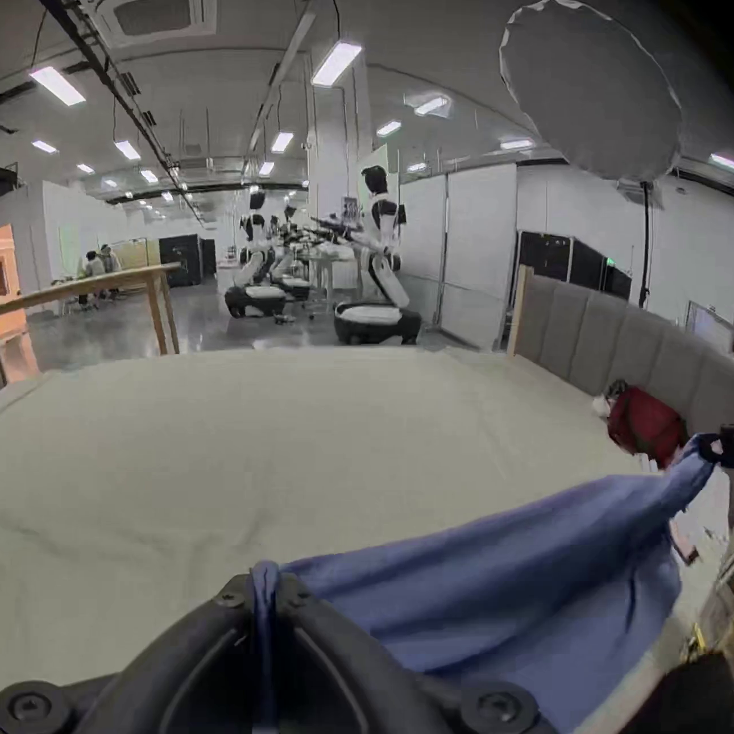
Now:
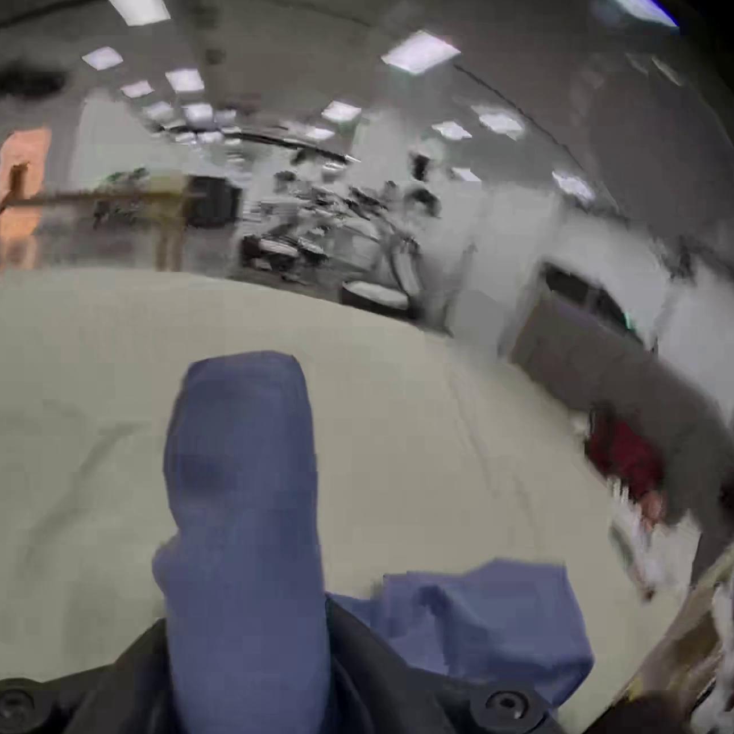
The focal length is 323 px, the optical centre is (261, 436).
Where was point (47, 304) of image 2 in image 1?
[77, 414]
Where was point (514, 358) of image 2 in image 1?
[519, 348]
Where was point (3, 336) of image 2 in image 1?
[46, 460]
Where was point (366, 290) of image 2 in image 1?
[359, 314]
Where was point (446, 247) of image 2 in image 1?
[419, 246]
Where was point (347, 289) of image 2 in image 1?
[341, 318]
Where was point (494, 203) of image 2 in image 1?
[453, 187]
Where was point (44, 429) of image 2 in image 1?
[137, 562]
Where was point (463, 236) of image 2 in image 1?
[433, 229]
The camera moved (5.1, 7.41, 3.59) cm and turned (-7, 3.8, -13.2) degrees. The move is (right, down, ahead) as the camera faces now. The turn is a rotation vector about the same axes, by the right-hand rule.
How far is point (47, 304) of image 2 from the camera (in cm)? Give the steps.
In image 1: (77, 414)
Lens distortion: too large to triangulate
Estimated depth ≈ 62.0 cm
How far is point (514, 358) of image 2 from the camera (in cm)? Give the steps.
In image 1: (519, 348)
Lens distortion: too large to triangulate
Estimated depth ≈ 101.2 cm
